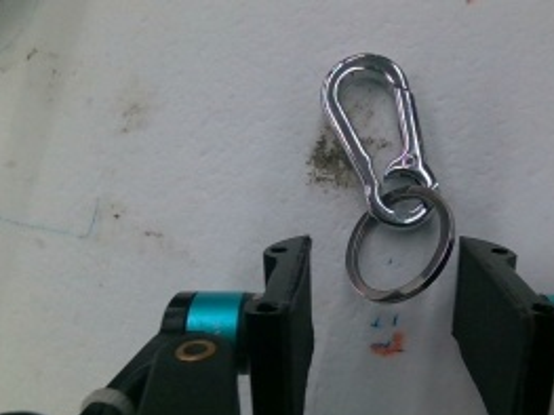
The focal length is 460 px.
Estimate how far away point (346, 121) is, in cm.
12.4
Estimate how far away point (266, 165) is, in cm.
13.2
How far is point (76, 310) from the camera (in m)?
0.14
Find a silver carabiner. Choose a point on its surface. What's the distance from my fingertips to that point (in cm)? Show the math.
Where the fingertips would meet: at (380, 282), depth ≈ 11.4 cm
Silver carabiner: at (373, 66), depth ≈ 12.5 cm
Forward = object depth - fingertip depth = 12.5 - 11.4 = 1.1 cm
Right of the fingertips ≈ -0.1 cm
Down from the fingertips ≈ -5.8 cm
Straight-line distance = √(forward² + right² + down²) = √(1.1² + (-0.1)² + (-5.8)²) = 5.9 cm
